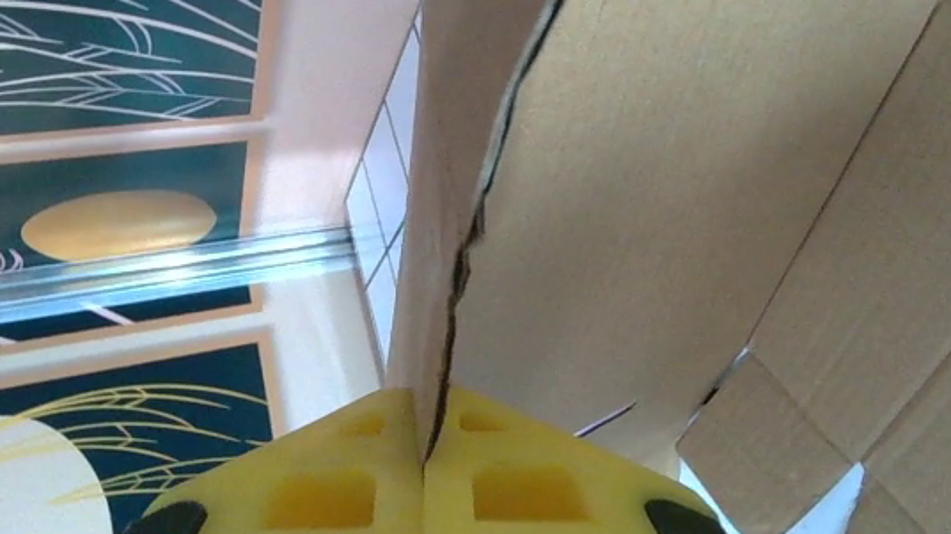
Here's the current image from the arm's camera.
Input: State the lateral offset of the box @ (x=692, y=167) with respect to the gripper tips. Spell it out.
Output: sixty-three millimetres right
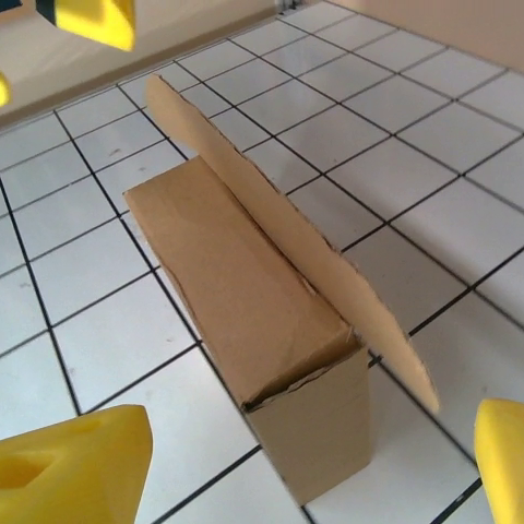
Input: State the lateral offset of the box itself @ (x=277, y=305) with respect to the gripper tips. Spell it out.
Output: eleven millimetres left
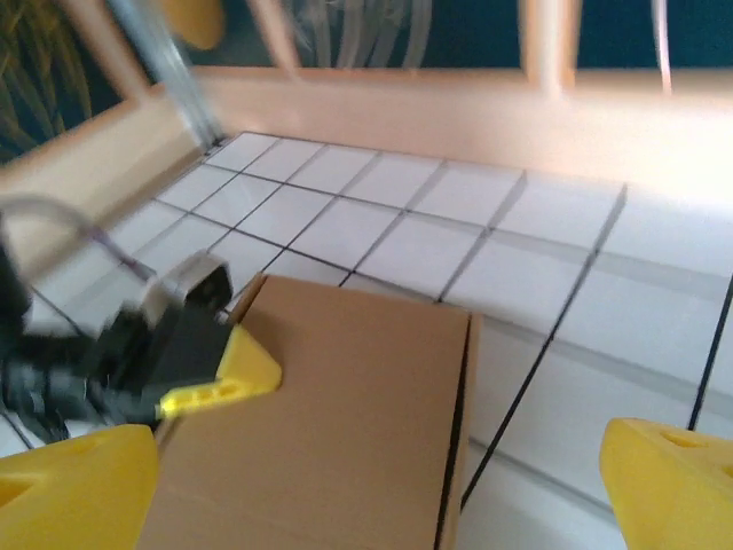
Input: State the lateral offset of the box itself @ (x=345, y=458) with respect to the gripper tips. Spell it out.
Output: thirteen millimetres left
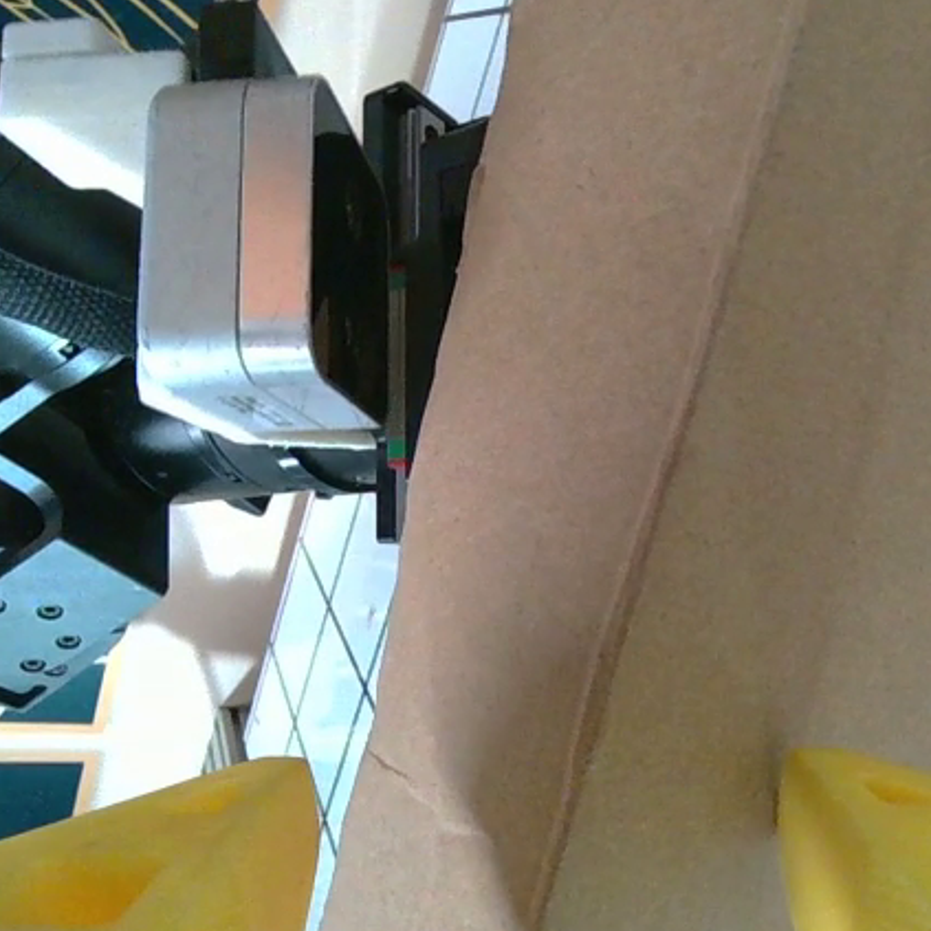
Input: State the lateral offset of the cardboard @ (x=826, y=439) with respect to the gripper tips. Spell it out.
Output: twenty-nine millimetres right
